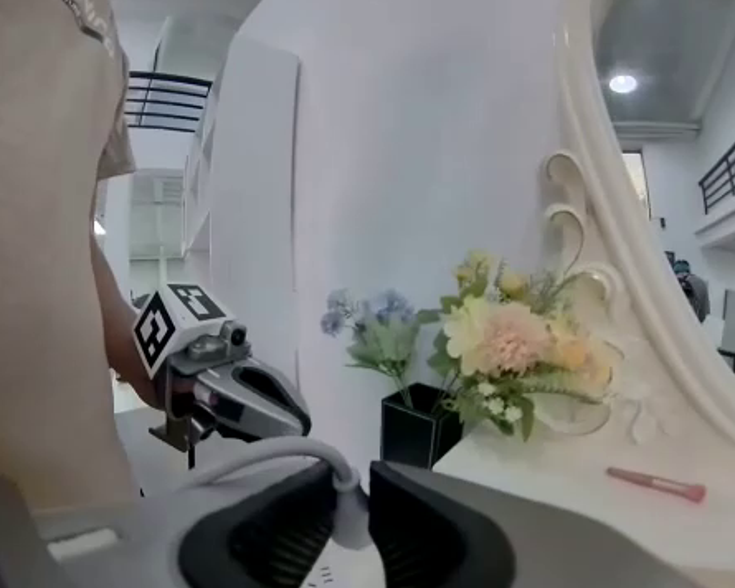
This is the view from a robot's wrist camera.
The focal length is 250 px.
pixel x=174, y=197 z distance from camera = 241.4 centimeters
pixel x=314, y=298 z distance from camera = 70.3 centimeters
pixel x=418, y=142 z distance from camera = 44.8 centimeters
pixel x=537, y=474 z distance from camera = 18.6 centimeters
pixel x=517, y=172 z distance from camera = 32.5 centimeters
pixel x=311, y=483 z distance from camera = 7.6 centimeters
